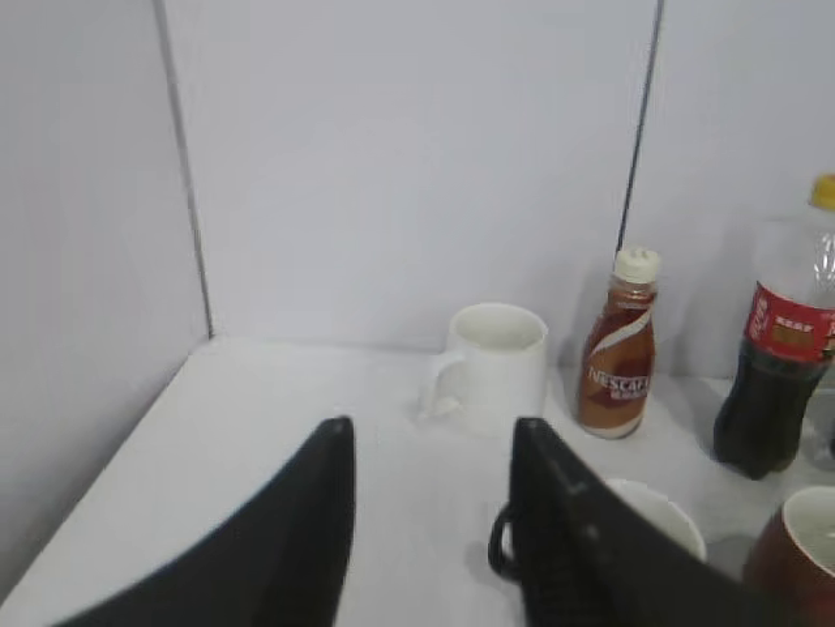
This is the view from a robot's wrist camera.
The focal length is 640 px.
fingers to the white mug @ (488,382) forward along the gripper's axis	355 millimetres
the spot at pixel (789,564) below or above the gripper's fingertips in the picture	below
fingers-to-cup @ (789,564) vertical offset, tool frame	190 millimetres down
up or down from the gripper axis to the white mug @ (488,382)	down
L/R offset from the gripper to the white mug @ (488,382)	52 millimetres to the right
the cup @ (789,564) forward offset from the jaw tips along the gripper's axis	178 millimetres
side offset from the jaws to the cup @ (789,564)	199 millimetres to the right
